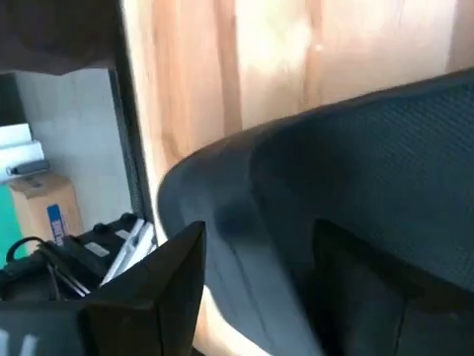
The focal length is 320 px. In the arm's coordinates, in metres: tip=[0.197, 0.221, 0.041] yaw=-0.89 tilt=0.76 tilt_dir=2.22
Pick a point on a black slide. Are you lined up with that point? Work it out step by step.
Black slide: pixel (385, 188)
Spot straight below the gripper: (264, 233)
Offset right in the image ≈ 0.028 m
Offset up in the image ≈ 0.015 m
Image right, in the arm's axes = (cos(yaw), sin(yaw)) = (cos(-0.89), sin(-0.89)) = (0.629, -0.777)
Image up, in the arm's axes = (-sin(yaw), cos(yaw)) = (0.777, 0.629)
Move = offset right × image right + offset up × image up = 0.028 × (0.629, -0.777) + 0.015 × (0.777, 0.629) = (0.029, -0.012) m
Goal = tip + move = (0.197, 0.221) + (0.029, -0.012) = (0.226, 0.209) m
Distance to move = √(0.029² + (-0.012)²) = 0.031 m
Lined up (within 0.02 m)? 0.031 ≥ 0.02, so no
